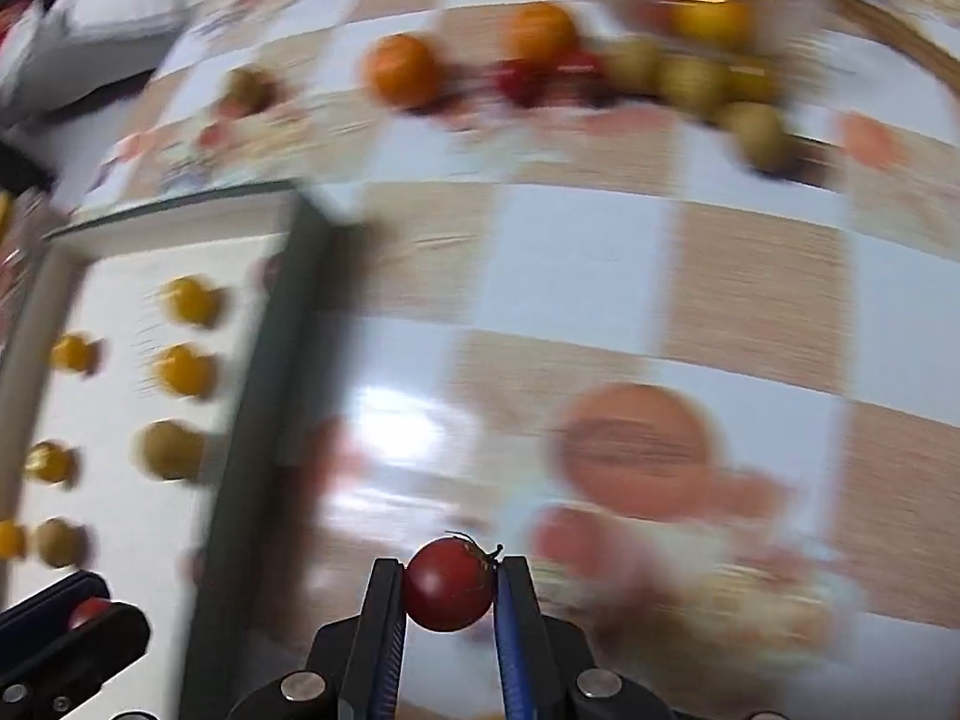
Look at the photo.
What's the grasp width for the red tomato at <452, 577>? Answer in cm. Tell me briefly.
The real-world width of the red tomato at <452, 577> is close to 1.9 centimeters.
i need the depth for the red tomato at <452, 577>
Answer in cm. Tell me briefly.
From the lens, the red tomato at <452, 577> is about 11.1 centimeters away.
